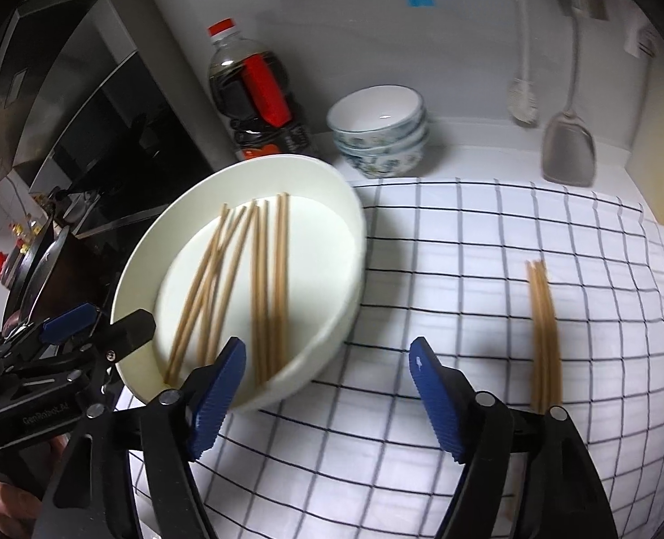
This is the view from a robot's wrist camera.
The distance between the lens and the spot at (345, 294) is 17.4 cm.
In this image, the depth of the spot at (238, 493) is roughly 17.5 cm.
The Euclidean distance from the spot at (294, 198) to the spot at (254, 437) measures 26.9 cm.
